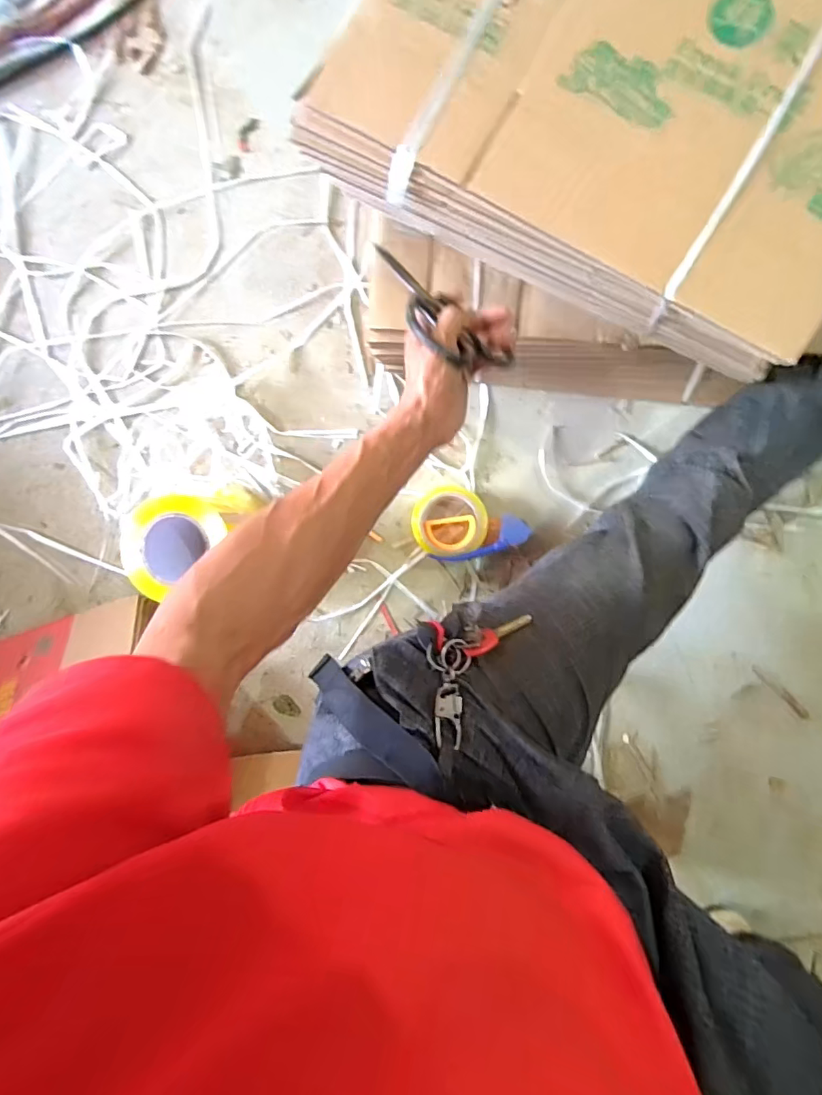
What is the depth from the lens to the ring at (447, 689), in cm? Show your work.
Opposite edges: (444, 638), (456, 750)
Real size across the view: about 9.4 cm
Apparent size = sqrt((456 - 444)^2 + (750 - 638)^2) = 113 px
Focal length: about 510 px
Depth = focal length * real size / apparent size = 510 * 9.4 / 113 = 42.4 cm
